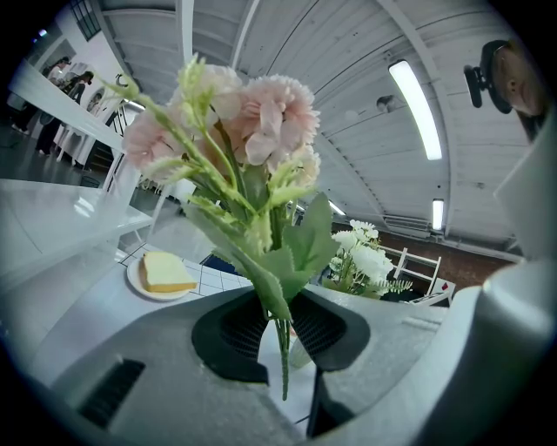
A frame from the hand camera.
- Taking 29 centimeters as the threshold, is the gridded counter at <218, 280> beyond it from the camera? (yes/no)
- Yes.
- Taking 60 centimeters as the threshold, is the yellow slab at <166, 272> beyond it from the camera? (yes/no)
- No.
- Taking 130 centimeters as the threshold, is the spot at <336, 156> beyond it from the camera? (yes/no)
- Yes.
